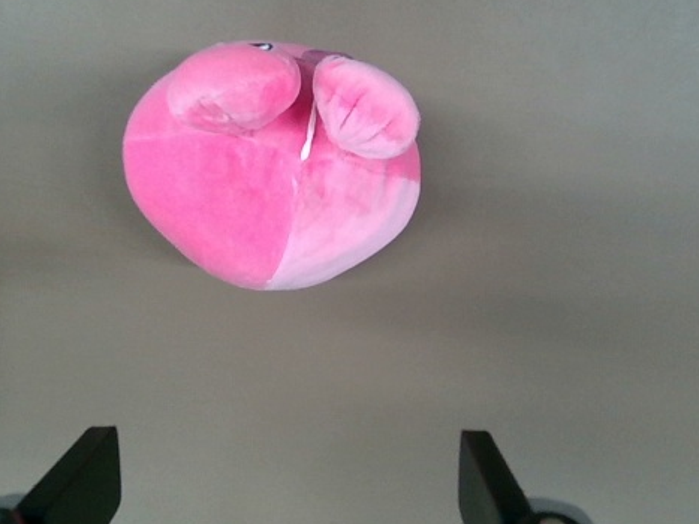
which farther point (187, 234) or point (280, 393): Point (280, 393).
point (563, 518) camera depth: 4.4 in.
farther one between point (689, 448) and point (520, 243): Point (689, 448).
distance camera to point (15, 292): 17.6 in.
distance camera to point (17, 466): 19.7 in.
